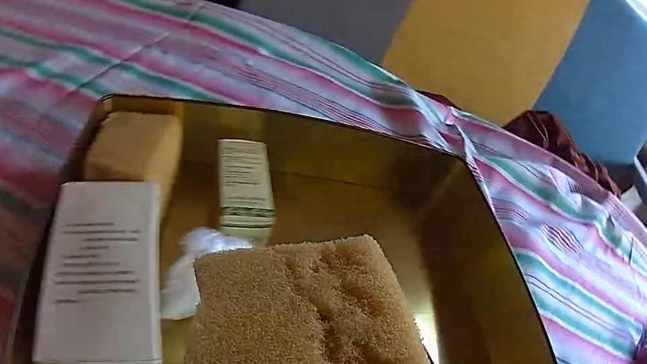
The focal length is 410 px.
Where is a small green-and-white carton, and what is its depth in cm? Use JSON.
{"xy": [244, 192], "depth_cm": 24.1}
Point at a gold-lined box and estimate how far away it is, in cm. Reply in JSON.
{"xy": [506, 259], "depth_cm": 25.6}
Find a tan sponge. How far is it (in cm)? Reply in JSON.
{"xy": [305, 352], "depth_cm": 9.2}
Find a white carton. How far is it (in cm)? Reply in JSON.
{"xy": [101, 276], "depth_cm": 15.2}
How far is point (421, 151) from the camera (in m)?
0.30
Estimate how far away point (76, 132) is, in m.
0.27
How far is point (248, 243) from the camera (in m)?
0.23
